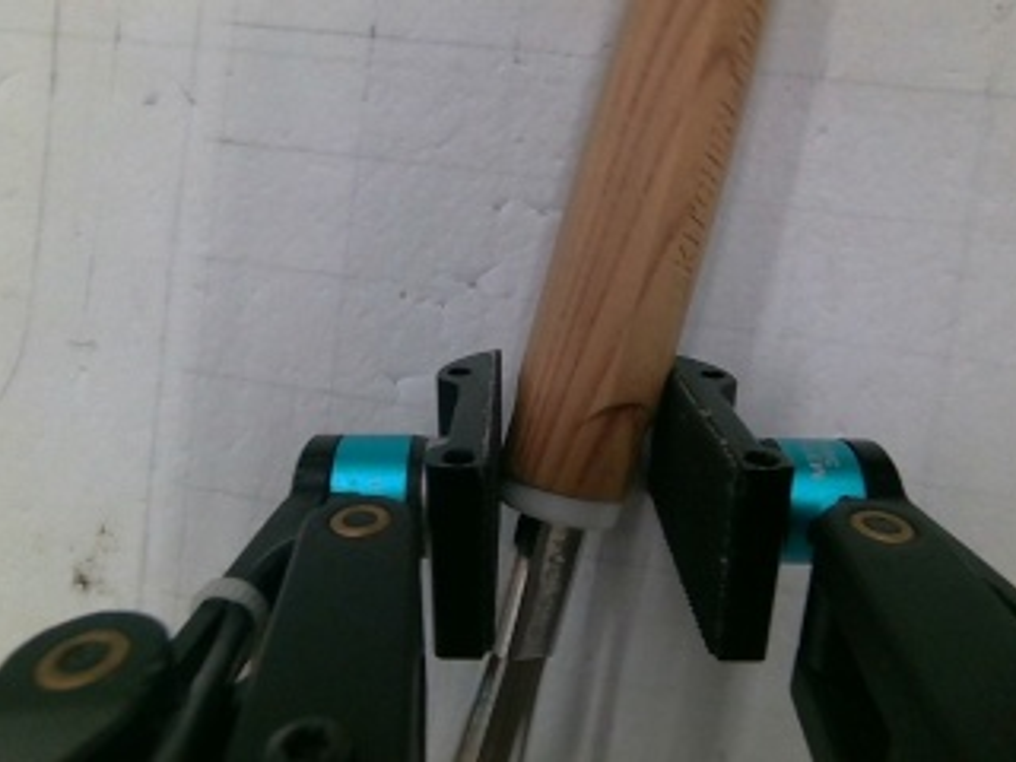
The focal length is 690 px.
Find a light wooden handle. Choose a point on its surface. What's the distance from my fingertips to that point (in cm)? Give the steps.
Where the fingertips would meet: at (573, 427), depth ≈ 11.4 cm
Light wooden handle: at (671, 106), depth ≈ 8.9 cm
Forward = object depth − fingertip depth = 8.9 − 11.4 = -2.5 cm
Right of the fingertips ≈ 1.1 cm
Down from the fingertips ≈ -4.3 cm
Total distance = √(forward² + right² + down²) = √((-2.5)² + 1.1² + (-4.3)²) = 5.1 cm
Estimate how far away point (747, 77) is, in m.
0.093
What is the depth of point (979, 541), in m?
0.105
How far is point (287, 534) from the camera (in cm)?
7.0
